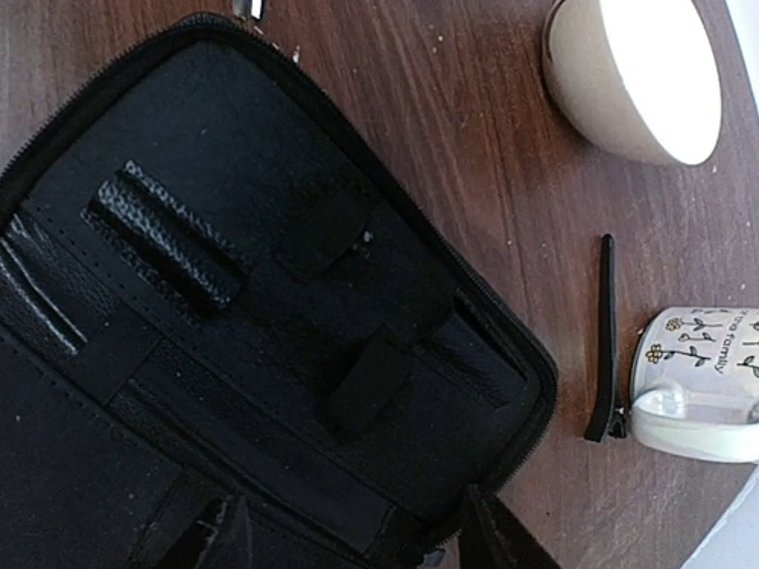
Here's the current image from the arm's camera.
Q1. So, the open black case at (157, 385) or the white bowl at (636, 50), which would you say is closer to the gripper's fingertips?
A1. The open black case

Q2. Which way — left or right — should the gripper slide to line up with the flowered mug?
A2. Right

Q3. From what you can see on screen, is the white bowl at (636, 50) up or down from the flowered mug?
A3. Up

